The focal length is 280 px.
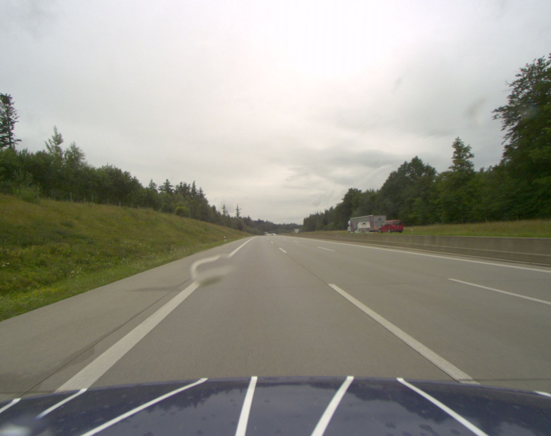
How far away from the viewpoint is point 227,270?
1225cm

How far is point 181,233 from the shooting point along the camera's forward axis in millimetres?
43555

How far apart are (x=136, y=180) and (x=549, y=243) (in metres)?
69.8

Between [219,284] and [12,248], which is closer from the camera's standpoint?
[219,284]

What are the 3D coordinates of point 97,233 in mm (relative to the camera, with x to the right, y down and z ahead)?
(-14402, 1275, 21759)

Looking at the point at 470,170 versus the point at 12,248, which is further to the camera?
the point at 470,170

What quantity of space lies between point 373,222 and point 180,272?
43.9 metres

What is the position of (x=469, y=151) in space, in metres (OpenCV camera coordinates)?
(47.13, -16.04, 74.91)

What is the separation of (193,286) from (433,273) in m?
8.22

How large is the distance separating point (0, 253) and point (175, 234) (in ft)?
94.5

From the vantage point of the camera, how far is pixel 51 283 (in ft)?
33.3

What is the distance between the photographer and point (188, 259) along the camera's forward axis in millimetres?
17944

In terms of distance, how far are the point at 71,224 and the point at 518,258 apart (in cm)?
2628

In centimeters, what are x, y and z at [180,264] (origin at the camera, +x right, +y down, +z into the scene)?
(-525, 255, 1494)

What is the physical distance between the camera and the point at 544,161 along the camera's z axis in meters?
47.9

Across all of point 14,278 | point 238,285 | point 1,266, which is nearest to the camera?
point 238,285

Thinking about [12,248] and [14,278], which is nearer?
[14,278]

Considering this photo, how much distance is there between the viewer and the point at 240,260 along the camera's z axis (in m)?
16.4

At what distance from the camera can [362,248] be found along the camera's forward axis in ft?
76.3

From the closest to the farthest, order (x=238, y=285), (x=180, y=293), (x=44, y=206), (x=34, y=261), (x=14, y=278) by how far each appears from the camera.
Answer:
(x=180, y=293), (x=238, y=285), (x=14, y=278), (x=34, y=261), (x=44, y=206)

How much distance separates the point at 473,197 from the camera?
222 ft

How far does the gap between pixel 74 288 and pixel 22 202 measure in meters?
18.8

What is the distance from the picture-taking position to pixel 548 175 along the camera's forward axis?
50.9m
